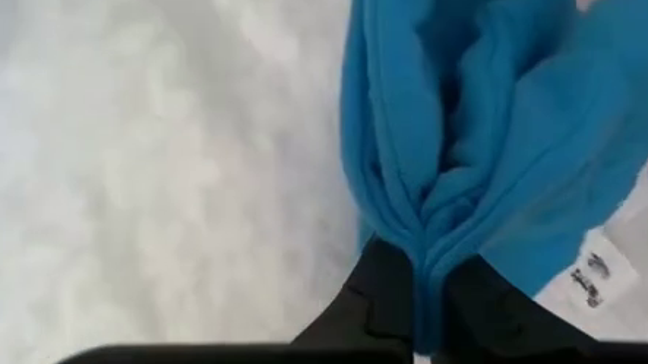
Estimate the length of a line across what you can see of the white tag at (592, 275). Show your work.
Real size ≈ 3.7 cm
Endpoints: (568, 298), (619, 252)
Size in pixels = √((619 − 568)² + (298 − 252)²) = 69 px
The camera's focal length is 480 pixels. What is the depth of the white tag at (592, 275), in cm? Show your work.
Distance = focal length × real size / size in pixels = 480 × 3.7 / 69 = 25.7 cm
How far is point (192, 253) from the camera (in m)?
0.25
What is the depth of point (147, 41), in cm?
24.9
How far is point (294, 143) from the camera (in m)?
0.25
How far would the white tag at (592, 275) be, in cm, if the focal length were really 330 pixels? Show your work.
Distance = focal length × real size / size in pixels = 330 × 3.7 / 69 = 17.7 cm
